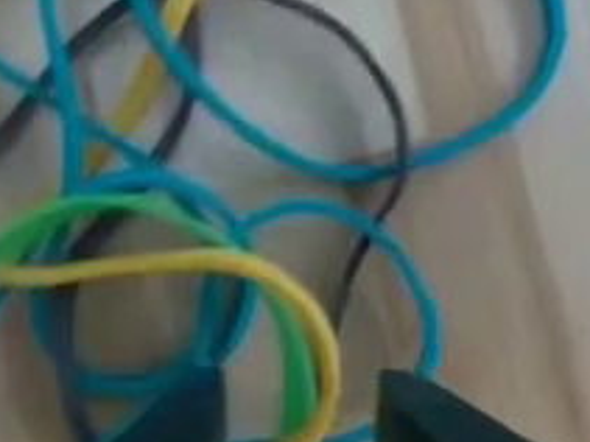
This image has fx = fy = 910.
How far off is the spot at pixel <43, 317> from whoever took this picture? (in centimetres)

12.3 cm

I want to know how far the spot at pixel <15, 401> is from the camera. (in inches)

4.9 in

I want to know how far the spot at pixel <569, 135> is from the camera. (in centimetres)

13.0 cm

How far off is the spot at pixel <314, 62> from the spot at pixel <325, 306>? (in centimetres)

3.4 cm

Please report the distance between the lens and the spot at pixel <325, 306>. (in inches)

5.0 in

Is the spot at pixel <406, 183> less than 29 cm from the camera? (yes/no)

yes

